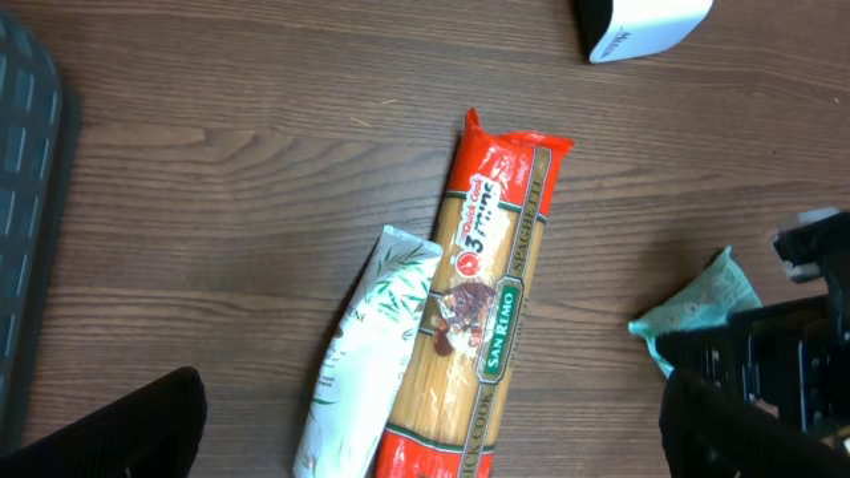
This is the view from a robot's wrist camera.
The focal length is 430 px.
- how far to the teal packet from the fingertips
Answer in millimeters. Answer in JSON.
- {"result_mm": 356}
